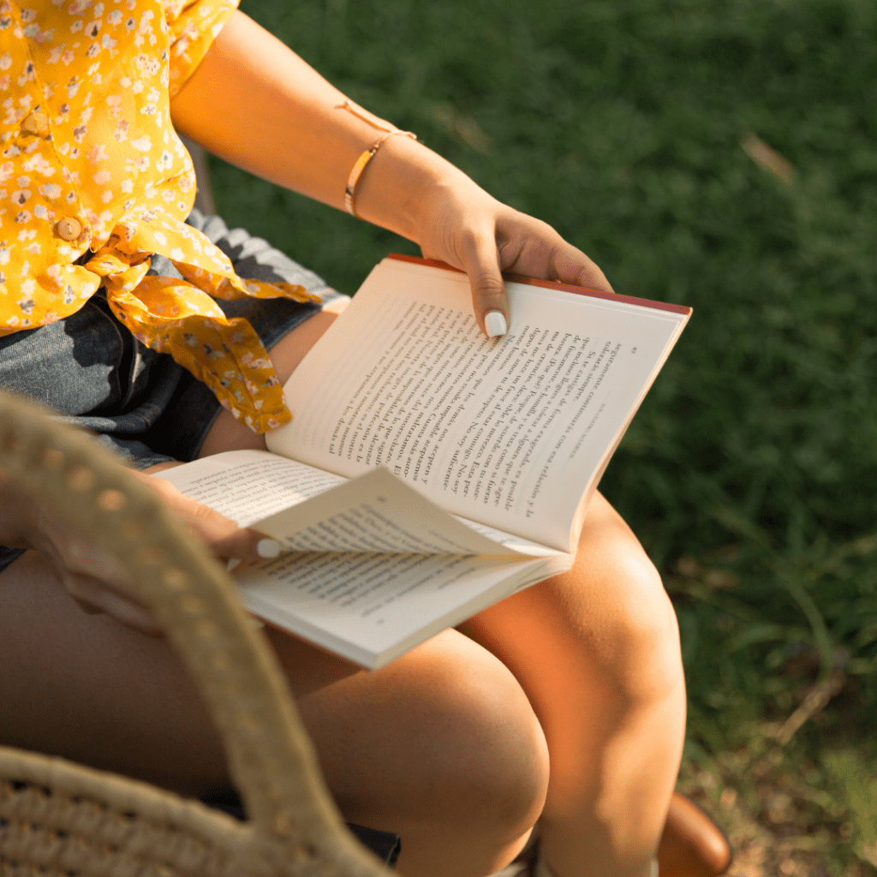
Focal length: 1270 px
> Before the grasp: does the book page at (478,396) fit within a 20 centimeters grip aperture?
Yes
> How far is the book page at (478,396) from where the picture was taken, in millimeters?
679 millimeters
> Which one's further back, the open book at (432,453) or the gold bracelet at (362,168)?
The gold bracelet
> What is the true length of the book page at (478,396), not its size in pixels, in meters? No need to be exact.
0.19 meters
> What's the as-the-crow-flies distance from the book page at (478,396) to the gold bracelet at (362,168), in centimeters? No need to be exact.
18 centimeters
